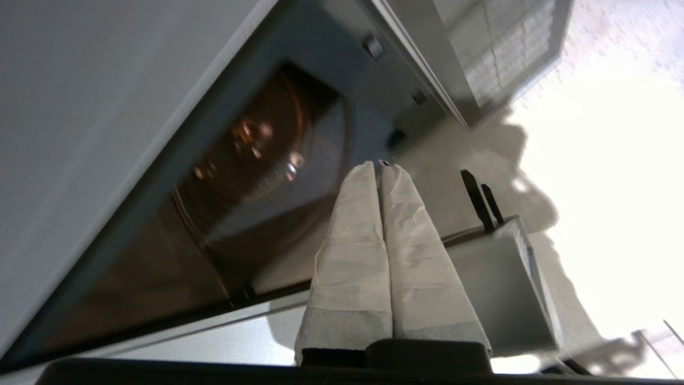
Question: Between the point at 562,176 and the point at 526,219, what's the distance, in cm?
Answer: 5.0 centimetres

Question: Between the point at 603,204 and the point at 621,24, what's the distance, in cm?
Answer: 15.2 centimetres

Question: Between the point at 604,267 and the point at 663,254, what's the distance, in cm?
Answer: 4.2 centimetres

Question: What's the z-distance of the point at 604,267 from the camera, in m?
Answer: 0.295 metres

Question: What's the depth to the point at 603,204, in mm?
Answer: 295 millimetres

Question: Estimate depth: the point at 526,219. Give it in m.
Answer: 0.322 metres

